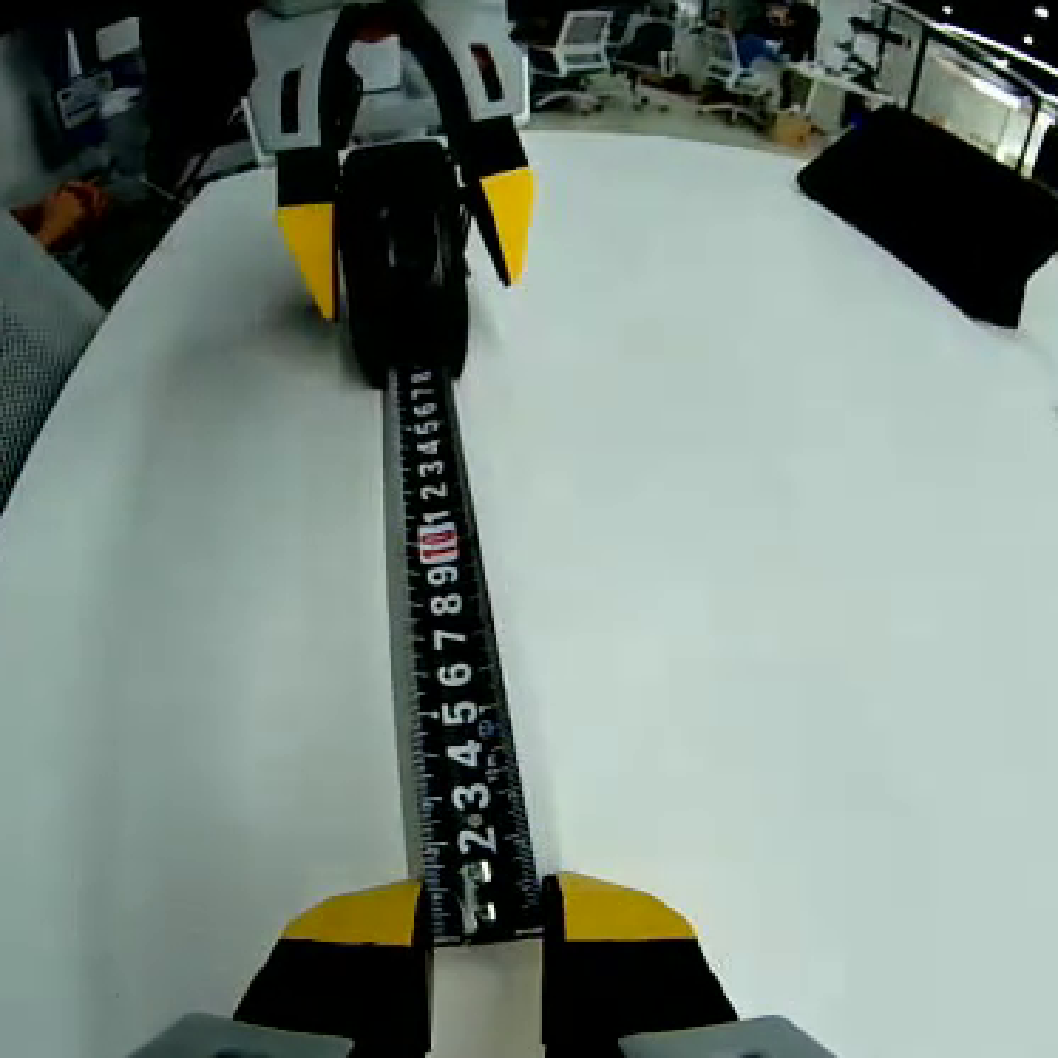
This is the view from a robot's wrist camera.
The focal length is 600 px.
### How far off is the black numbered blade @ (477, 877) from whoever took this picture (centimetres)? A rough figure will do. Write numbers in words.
Eleven centimetres.

